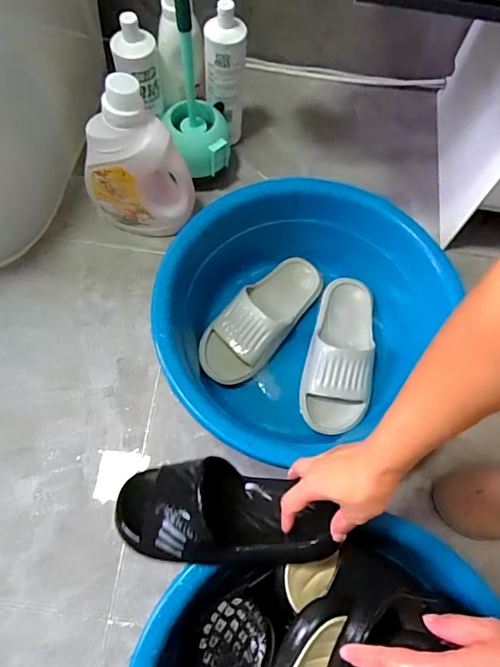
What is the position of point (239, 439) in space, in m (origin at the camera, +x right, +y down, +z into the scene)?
(-0.013, 0.136, 0.601)

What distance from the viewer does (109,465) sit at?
0.728 m

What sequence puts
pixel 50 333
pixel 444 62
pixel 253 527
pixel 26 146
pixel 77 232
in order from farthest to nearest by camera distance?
1. pixel 26 146
2. pixel 444 62
3. pixel 77 232
4. pixel 50 333
5. pixel 253 527

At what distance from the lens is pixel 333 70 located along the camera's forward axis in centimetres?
109.8

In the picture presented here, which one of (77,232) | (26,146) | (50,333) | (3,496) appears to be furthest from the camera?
(26,146)

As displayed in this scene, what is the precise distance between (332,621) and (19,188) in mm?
1334

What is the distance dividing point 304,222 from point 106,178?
34.5 cm

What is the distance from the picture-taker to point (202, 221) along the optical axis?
0.720m

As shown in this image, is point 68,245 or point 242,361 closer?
point 242,361

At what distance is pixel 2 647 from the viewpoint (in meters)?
0.636

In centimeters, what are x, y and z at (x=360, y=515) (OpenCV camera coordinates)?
(10.3, 17.0, 43.5)

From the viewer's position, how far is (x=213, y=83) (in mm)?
871

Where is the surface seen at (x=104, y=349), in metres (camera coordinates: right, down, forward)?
(-0.256, 0.028, 0.817)

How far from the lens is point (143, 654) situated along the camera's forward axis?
50.4 cm

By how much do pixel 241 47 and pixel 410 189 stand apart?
441 millimetres

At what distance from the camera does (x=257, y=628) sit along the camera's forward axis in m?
0.475

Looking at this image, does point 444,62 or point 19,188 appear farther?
point 19,188

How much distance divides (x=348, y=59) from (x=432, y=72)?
0.672ft

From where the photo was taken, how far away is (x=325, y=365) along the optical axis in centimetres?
75.4

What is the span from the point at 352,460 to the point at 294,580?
0.652 feet

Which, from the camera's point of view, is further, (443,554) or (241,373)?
(241,373)

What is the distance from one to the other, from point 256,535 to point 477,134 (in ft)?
2.607

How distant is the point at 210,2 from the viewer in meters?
1.060
